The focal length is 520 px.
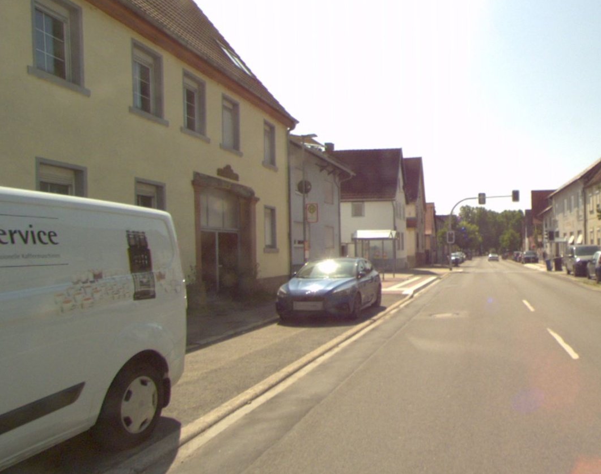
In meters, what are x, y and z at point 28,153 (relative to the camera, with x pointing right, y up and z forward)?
(-4.11, 1.36, 10.56)

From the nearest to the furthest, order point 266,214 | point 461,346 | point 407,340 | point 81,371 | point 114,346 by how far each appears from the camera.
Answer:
point 81,371 < point 114,346 < point 461,346 < point 407,340 < point 266,214

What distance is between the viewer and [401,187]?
4493cm

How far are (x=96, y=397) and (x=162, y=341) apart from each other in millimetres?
907

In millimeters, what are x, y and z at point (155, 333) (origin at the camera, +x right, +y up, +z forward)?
(-1112, -841, 5061)

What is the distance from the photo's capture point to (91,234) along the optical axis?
4.57m

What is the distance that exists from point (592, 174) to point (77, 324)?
157 ft

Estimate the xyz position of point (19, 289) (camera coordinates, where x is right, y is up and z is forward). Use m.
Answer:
(-1.56, -0.33, 3.85)

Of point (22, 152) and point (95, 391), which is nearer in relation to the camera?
point (95, 391)

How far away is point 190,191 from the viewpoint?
14923 millimetres

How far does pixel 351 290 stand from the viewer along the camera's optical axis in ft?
39.7

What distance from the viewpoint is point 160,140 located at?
544 inches

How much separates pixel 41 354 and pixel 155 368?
45.8 inches

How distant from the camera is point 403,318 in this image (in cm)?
1309

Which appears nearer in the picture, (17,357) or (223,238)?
(17,357)

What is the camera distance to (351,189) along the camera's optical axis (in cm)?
4417

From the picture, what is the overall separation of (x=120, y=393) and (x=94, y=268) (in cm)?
101

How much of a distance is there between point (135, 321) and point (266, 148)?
51.0ft

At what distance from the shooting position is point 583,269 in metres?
25.7

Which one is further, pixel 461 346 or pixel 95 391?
pixel 461 346

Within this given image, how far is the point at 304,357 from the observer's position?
8657mm

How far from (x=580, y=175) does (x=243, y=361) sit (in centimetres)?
4664

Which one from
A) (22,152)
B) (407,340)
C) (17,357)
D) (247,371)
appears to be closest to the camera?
(17,357)
